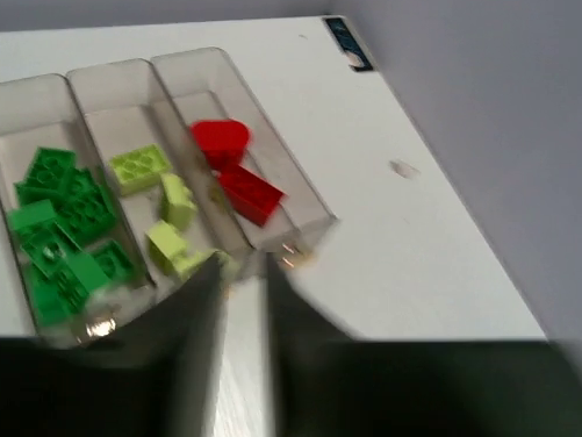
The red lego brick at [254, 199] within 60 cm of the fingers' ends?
Yep

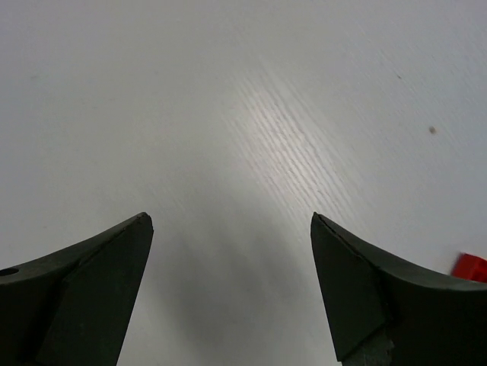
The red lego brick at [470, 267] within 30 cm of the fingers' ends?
Yep

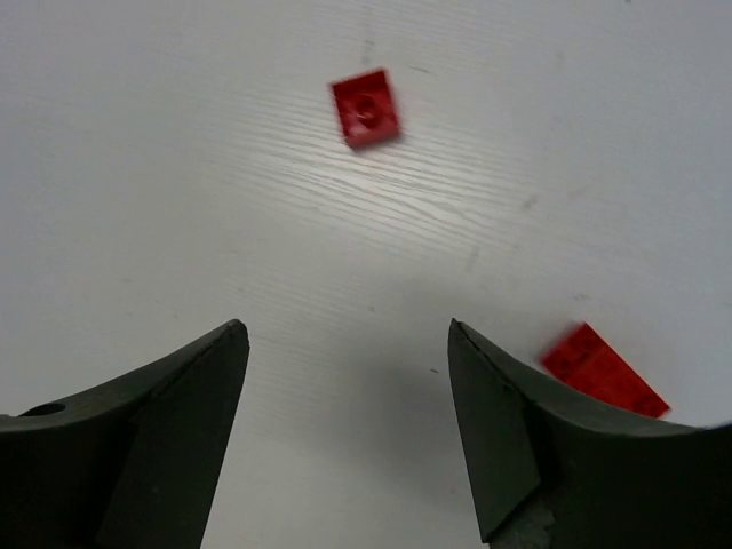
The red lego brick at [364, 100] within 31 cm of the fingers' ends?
Yep

